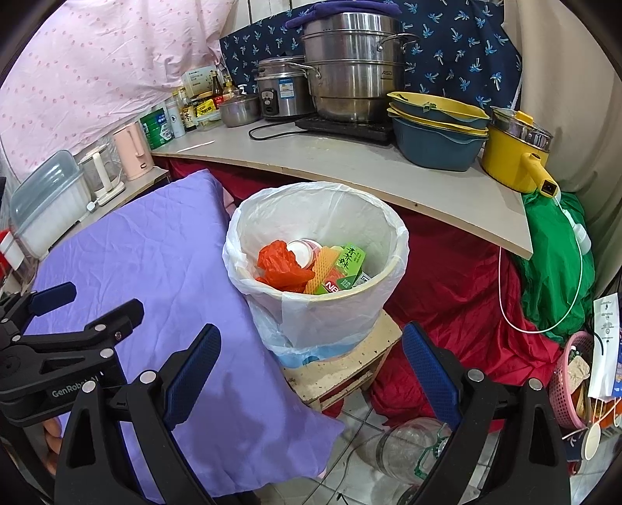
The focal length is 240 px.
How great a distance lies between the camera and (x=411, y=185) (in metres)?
0.39

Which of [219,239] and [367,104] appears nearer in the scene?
[219,239]

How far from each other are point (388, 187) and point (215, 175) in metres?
0.58

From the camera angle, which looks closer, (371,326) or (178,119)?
(371,326)

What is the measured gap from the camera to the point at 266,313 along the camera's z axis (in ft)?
0.98

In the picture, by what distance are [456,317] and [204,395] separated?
24.58 inches

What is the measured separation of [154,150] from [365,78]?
3.117 feet

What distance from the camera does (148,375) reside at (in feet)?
0.21

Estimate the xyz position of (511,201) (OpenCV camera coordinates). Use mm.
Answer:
(397, -120, 350)

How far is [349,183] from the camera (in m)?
0.40

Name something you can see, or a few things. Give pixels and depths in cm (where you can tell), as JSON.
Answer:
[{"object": "yellow foam net", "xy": [324, 267]}, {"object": "lined bin", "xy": [322, 306], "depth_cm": 25.8}, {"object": "white cup", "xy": [301, 250], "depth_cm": 39.9}, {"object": "clear plastic bottle", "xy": [404, 450]}, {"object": "orange plastic bag", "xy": [281, 264], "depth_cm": 29.5}, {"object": "green carton", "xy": [345, 267], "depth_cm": 36.4}]

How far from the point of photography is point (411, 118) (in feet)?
1.21

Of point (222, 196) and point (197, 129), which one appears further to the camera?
point (197, 129)

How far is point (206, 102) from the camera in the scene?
91.9 centimetres

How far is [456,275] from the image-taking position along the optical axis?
49.6cm

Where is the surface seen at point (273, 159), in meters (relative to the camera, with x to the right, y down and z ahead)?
(-0.090, -0.230, 0.506)

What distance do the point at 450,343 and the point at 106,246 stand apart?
928mm

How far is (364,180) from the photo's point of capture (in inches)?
15.89
